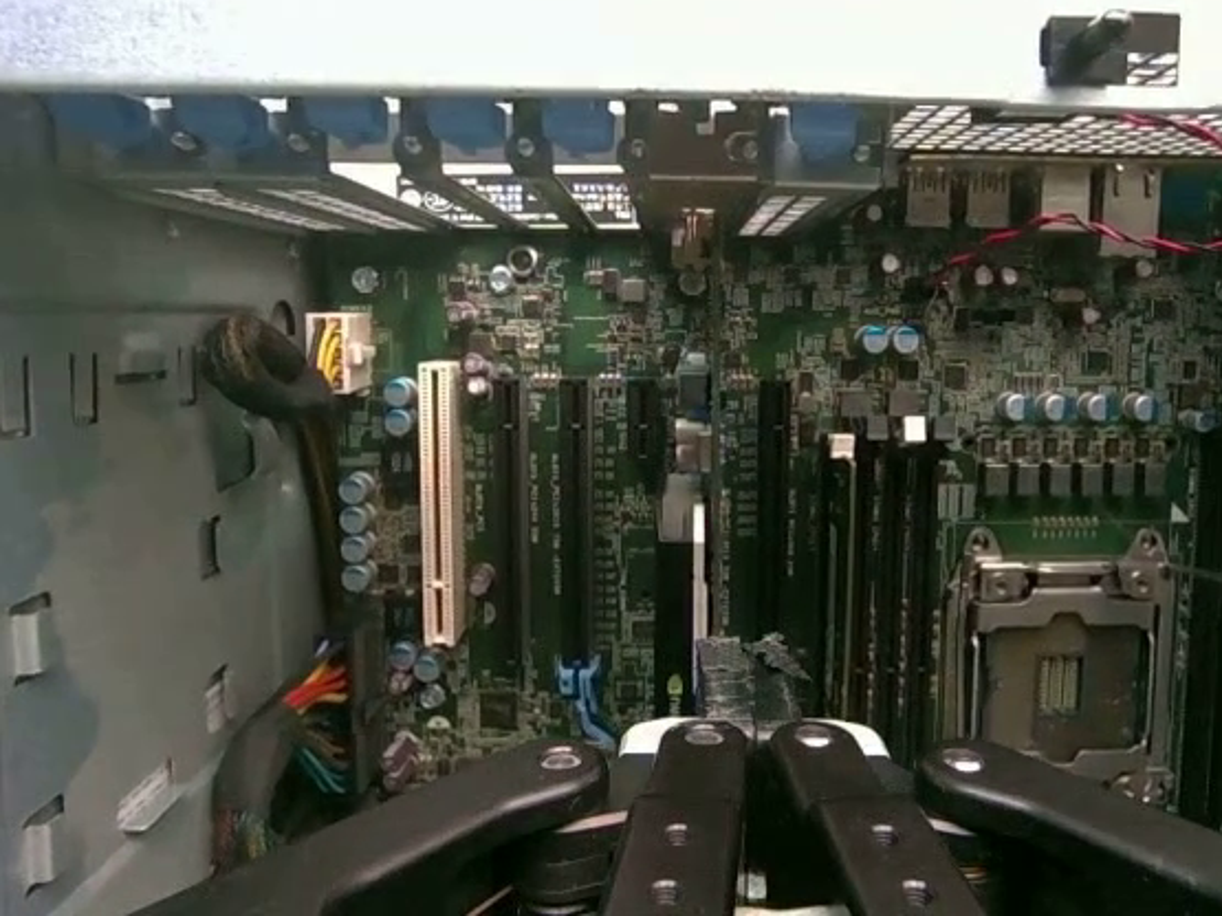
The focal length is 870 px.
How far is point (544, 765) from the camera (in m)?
0.099
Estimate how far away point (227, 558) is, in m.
0.219
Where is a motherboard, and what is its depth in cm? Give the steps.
Location: (864, 454)
Edges: (340, 488), (1196, 488)
Apparent size = 1196 - 340 = 856 px
True size: about 27.1 cm
Distance = focal length * true size / apparent size = 870 * 27.1 / 856 = 27.5 cm
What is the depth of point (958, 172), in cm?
25.2
